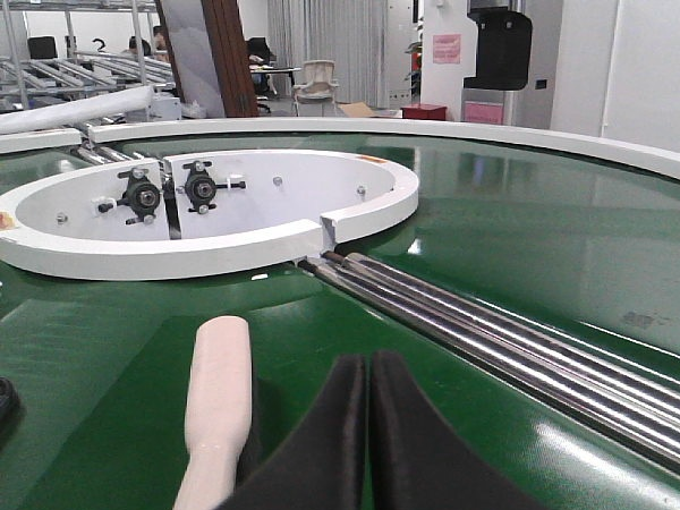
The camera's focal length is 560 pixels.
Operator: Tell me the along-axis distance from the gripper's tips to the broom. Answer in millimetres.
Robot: 170 mm
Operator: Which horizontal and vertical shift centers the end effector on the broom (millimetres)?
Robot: left 82 mm, down 121 mm
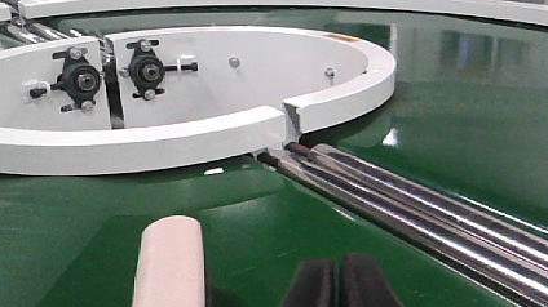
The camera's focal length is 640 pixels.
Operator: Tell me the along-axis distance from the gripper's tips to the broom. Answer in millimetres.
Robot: 183 mm
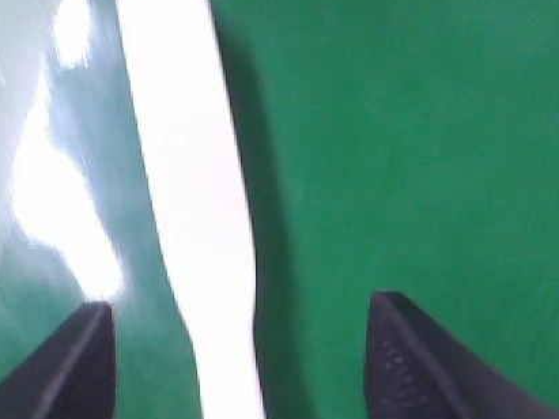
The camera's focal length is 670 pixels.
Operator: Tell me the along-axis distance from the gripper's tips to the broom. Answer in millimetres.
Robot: 148 mm
